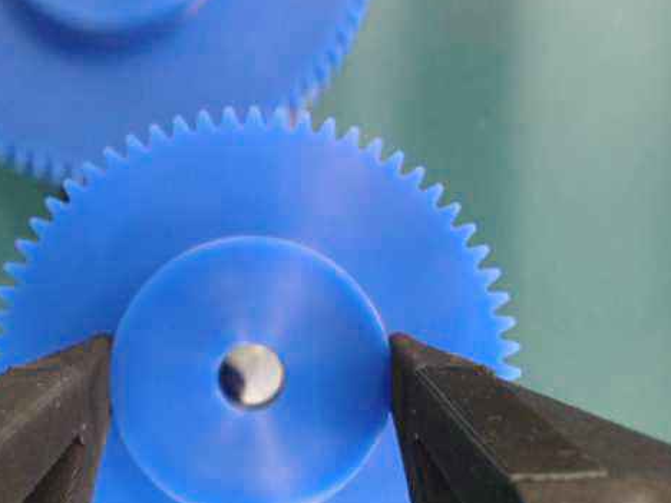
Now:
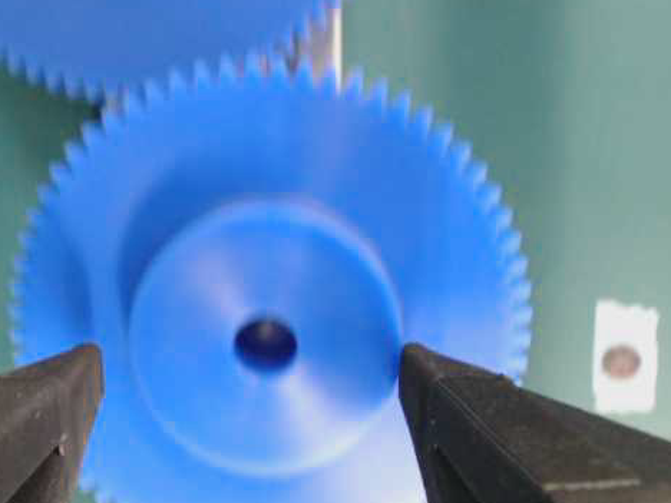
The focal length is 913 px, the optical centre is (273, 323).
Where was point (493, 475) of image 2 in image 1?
on the gripper
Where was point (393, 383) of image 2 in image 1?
moved
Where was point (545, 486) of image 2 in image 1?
on the gripper
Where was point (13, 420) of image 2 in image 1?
on the gripper
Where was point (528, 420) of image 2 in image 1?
on the gripper
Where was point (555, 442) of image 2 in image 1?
on the gripper
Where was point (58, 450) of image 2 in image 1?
on the gripper
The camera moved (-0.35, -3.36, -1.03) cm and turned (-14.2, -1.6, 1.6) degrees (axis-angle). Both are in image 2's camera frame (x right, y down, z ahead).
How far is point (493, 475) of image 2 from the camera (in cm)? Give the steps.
Match in image 1: it moves with the camera, so can't triangulate
Depth by eye ≈ 10.6 cm
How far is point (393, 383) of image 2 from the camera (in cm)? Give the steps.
Match in image 1: it moved, so can't triangulate
Depth by eye ≈ 16.1 cm
